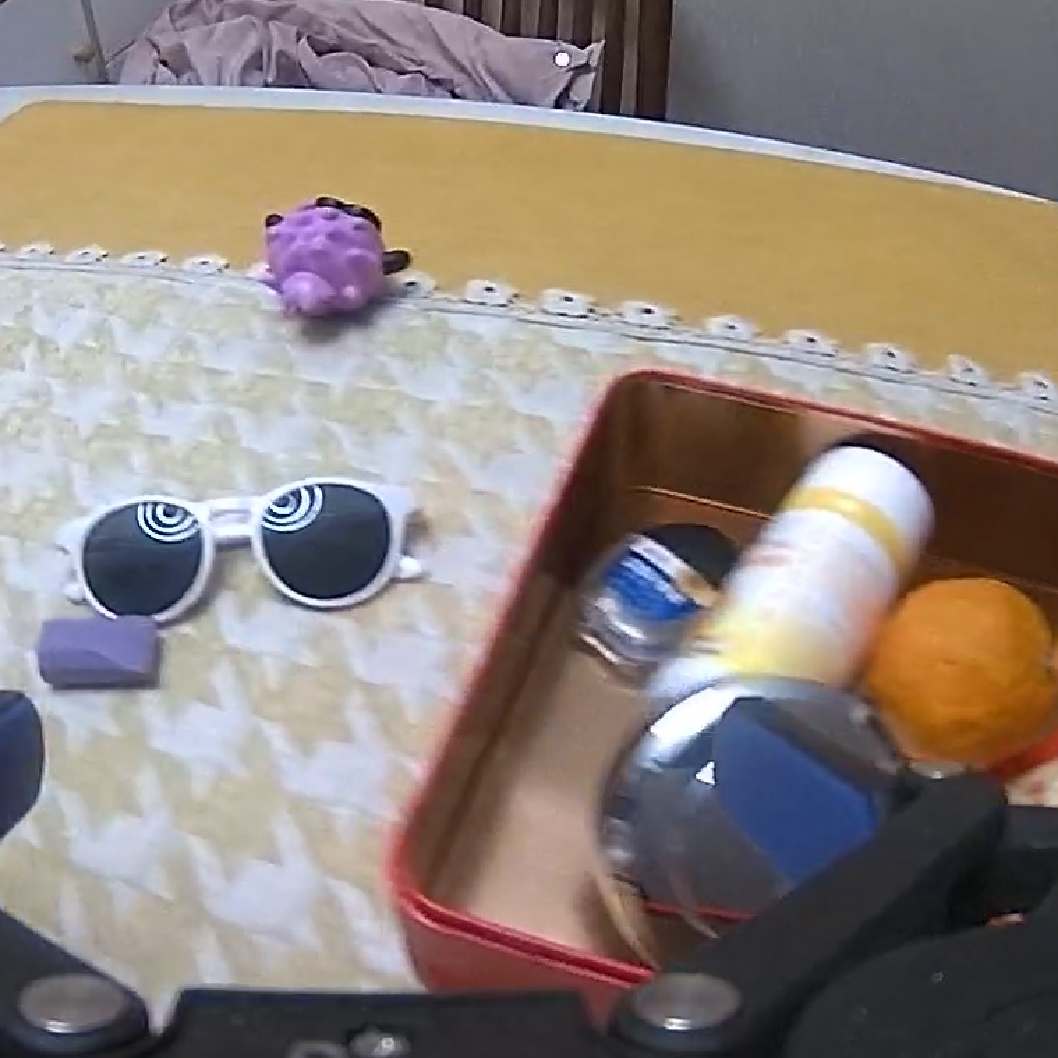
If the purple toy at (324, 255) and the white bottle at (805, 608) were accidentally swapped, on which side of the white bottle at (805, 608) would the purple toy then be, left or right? Right
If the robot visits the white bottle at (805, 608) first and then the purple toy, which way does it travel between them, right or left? Left
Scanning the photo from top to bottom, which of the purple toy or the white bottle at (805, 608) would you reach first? The purple toy
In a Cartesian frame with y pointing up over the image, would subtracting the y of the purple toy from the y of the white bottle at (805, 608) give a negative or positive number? Negative
